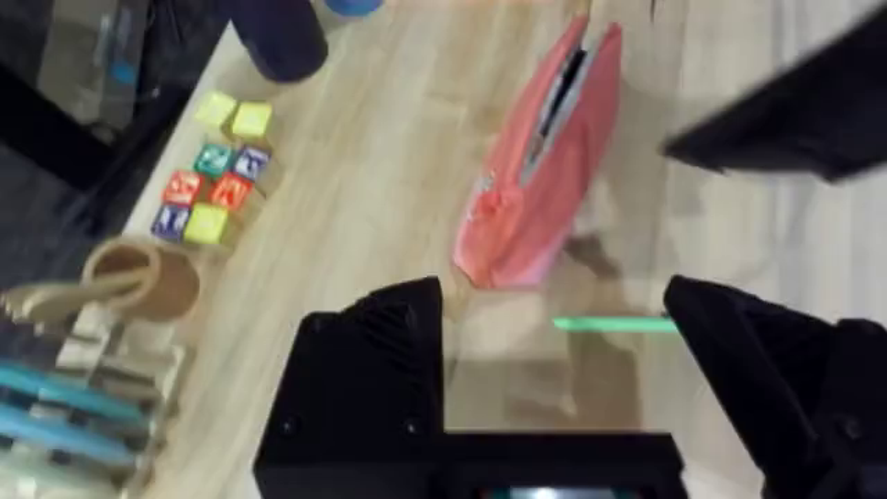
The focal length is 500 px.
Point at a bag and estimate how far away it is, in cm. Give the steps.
Location: (539, 165)
Opposite edges: (489, 287), (588, 55)
Span in pixels = √((588 − 489)² + (287 − 55)²) = 252 px
Real span ≈ 18.5 cm
Depth = focal length × real span ÷ span in pixels = 500 × 18.5 ÷ 252 = 36.7 cm
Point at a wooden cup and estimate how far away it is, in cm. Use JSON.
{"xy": [173, 286], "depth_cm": 39.2}
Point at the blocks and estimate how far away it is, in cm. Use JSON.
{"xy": [229, 191], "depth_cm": 42.2}
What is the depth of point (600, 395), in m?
0.375
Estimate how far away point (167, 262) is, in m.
0.384
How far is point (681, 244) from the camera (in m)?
0.410
